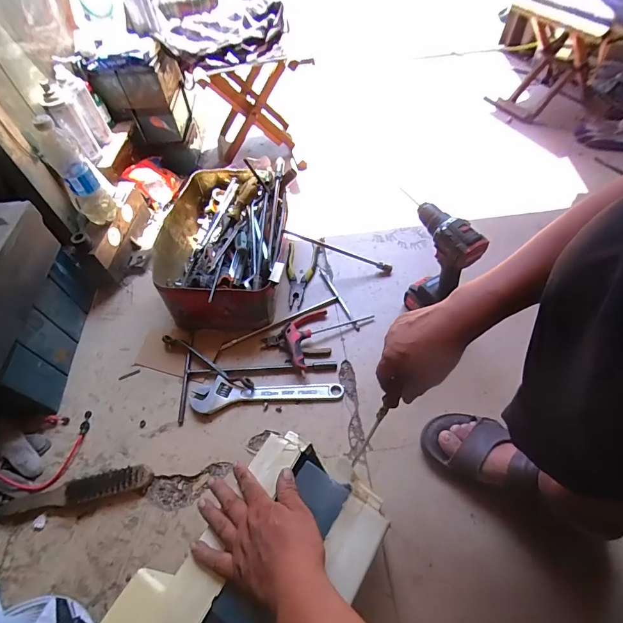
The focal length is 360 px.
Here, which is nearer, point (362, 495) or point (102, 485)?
point (362, 495)

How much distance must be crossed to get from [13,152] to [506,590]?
1.125 m

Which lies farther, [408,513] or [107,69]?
[107,69]

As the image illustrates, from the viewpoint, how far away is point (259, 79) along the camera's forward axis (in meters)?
1.019

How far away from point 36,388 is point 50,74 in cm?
69.2

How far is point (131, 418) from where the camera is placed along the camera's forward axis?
69.2cm

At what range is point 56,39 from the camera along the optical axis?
0.868 meters

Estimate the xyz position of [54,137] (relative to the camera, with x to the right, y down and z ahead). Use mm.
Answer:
(-487, -329, 681)

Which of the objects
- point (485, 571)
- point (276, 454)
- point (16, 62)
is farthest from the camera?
point (16, 62)

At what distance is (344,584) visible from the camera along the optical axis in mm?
391

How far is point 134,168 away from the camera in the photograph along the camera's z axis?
960mm

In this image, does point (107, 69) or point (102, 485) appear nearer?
point (102, 485)

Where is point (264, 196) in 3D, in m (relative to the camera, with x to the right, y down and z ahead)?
(-0.111, -0.270, 0.842)

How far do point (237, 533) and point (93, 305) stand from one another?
0.664m

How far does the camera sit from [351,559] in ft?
1.339

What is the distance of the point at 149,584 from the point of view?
419 millimetres

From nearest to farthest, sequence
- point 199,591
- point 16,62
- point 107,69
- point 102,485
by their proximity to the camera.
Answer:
point 199,591
point 102,485
point 16,62
point 107,69

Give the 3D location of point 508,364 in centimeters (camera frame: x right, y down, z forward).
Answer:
(36.9, 10.0, 67.6)

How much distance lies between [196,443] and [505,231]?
95.2 cm

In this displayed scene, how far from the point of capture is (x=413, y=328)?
441 mm

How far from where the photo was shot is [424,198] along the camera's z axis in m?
2.532

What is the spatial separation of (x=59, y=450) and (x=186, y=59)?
2.993 ft

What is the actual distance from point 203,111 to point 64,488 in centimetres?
105.6
